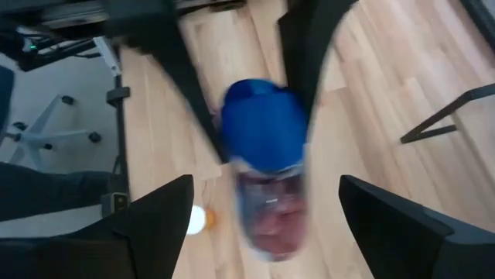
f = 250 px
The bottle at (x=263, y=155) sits 13 millimetres from the gripper's fingertips.
